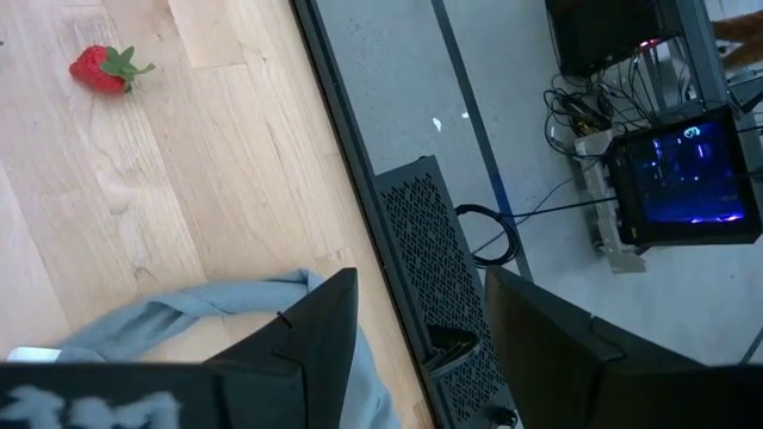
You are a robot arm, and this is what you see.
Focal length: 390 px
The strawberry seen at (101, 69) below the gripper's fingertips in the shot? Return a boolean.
False
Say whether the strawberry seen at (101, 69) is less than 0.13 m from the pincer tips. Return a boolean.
False
